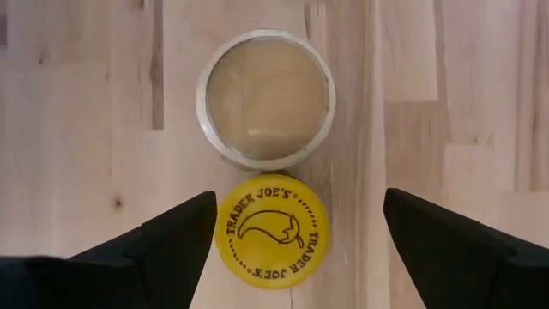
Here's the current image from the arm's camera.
how much do we shift the wrist sideways to center the fingers on the yellow jar seen at [272, 229]
left 1.2 centimeters
how much do we shift the wrist sideways to center the fingers on the tan jar seen at [267, 96]
left 1.4 centimeters
What's the vertical misalignment between the gripper heading and the yellow jar seen at [272, 229], seen in the wrist cam?
down 1.0 centimeters
what's the forward distance to the tan jar seen at [267, 96] from the fingertips along the tool axis
2.0 centimeters
